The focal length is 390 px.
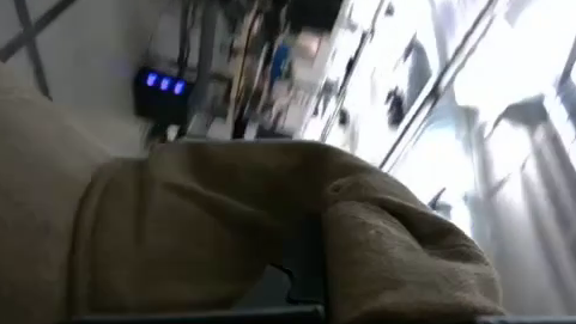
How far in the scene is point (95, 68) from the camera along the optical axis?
2562mm

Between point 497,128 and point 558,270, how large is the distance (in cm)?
107.6

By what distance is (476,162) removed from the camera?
109.47 inches

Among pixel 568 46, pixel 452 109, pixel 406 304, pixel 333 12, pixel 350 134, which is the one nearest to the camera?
pixel 406 304

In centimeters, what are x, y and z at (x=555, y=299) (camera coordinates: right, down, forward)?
(139.0, 71.7, 192.6)

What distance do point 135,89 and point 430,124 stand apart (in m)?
2.504

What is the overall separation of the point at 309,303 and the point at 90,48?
2.782 metres

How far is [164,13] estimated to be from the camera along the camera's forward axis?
348.7 centimetres

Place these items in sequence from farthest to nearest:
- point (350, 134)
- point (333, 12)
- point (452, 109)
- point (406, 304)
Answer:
point (350, 134) > point (333, 12) > point (452, 109) > point (406, 304)

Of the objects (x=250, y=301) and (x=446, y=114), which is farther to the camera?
(x=446, y=114)

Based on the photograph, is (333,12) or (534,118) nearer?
(534,118)

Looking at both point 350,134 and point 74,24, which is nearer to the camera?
point 74,24

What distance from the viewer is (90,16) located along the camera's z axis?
2343 millimetres

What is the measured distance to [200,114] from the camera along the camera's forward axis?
12.406ft

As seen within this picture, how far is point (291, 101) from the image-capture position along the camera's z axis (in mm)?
4442

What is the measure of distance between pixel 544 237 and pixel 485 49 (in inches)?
54.32

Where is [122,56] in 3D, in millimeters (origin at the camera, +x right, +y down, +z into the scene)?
(-1214, -775, 2916)

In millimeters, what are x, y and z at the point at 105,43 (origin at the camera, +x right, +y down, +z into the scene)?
(-1201, -783, 2622)

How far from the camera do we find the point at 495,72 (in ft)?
8.428

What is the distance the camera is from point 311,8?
4.174 m

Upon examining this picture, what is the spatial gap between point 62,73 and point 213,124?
2026 mm

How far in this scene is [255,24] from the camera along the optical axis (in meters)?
3.512

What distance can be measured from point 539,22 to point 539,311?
168.1cm
